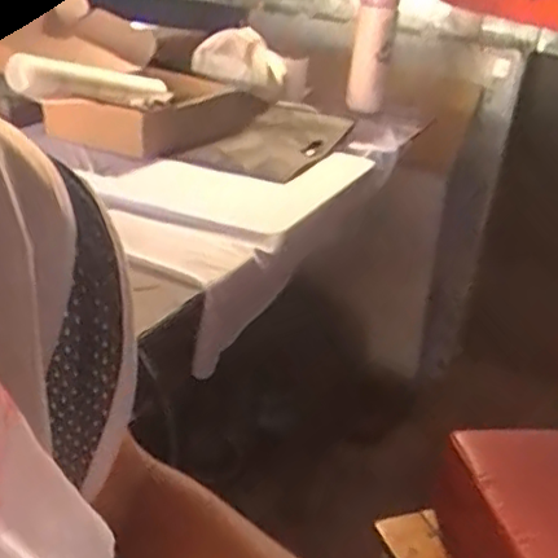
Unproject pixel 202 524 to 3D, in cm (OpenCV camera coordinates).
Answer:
(-4.4, 14.1, 43.0)

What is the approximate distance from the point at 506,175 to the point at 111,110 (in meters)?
1.306

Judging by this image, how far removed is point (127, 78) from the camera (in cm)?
133.2

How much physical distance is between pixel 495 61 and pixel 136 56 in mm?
900

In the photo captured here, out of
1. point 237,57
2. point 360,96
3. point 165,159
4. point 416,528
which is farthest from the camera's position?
point 360,96

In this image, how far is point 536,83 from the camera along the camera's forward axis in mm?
2103

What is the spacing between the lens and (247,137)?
49.44 inches

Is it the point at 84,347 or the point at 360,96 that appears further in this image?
the point at 360,96

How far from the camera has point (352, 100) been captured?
157.9 centimetres

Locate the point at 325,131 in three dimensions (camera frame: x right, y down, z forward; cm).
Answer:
(7.9, -25.0, 130.0)

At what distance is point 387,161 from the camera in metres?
1.324

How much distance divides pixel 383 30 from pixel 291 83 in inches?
8.73

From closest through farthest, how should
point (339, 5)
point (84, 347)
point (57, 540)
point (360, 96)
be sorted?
point (57, 540) → point (84, 347) → point (360, 96) → point (339, 5)

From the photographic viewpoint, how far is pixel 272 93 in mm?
1453

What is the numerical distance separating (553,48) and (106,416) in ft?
6.381

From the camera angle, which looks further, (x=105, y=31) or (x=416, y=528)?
(x=105, y=31)

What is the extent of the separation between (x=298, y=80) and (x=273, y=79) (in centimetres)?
9.2

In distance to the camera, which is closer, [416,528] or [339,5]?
[416,528]

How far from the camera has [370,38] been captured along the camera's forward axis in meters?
1.548

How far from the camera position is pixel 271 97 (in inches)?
57.08

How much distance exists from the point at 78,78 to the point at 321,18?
99.0 centimetres

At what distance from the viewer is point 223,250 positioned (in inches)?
35.02

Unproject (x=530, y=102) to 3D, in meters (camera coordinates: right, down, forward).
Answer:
(0.702, -0.491, 2.155)
